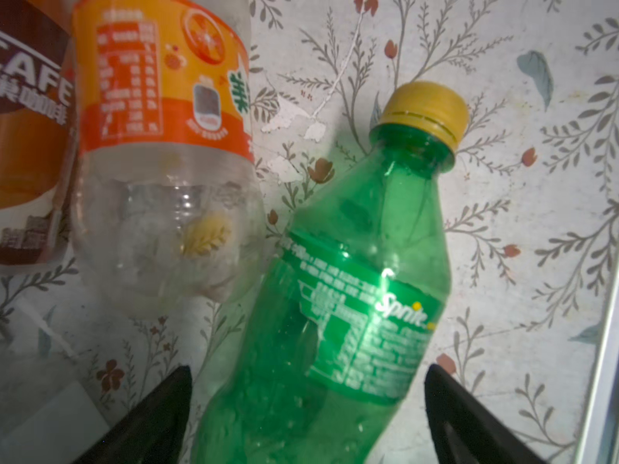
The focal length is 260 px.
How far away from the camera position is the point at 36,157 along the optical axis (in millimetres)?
85

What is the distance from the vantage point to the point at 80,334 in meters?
0.130

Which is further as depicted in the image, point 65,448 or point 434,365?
point 65,448

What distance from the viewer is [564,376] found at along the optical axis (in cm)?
12.9

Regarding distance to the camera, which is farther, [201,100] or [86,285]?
[86,285]

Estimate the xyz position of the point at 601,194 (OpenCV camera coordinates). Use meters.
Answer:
(0.144, -0.017, 0.129)

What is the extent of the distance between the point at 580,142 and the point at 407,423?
0.155 metres

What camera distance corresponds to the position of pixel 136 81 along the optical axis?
0.071 m

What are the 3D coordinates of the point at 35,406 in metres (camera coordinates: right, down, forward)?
(-0.139, 0.082, 0.129)

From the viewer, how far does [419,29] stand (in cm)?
13.0

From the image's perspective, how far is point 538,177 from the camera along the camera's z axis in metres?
0.129

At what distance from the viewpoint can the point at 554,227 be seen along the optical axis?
0.129 meters

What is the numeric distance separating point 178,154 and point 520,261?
15.6 centimetres

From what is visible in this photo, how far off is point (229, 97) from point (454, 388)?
11.0 cm

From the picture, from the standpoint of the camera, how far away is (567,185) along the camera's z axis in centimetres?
12.9

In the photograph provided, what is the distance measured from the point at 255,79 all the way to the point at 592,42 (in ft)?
0.546

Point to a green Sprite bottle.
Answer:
(357,281)
